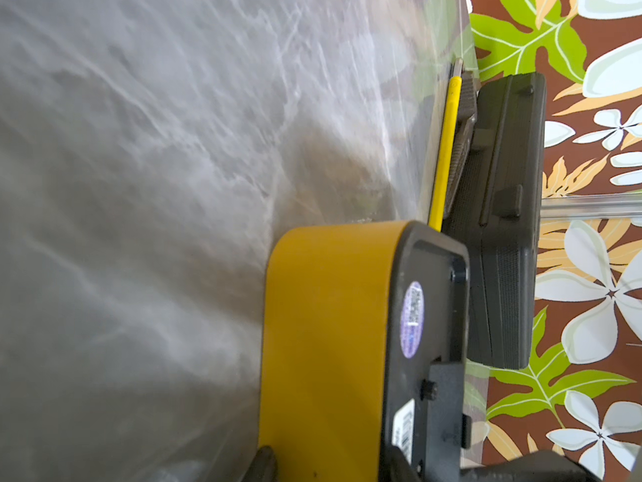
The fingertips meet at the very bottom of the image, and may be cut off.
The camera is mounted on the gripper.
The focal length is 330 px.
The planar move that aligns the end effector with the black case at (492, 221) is 12.2 cm to the right and 1.3 cm up.
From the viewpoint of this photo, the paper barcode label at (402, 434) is 9.4 cm away.
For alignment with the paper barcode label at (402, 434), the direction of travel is right.
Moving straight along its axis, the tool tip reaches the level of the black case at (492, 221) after 17.4 cm.
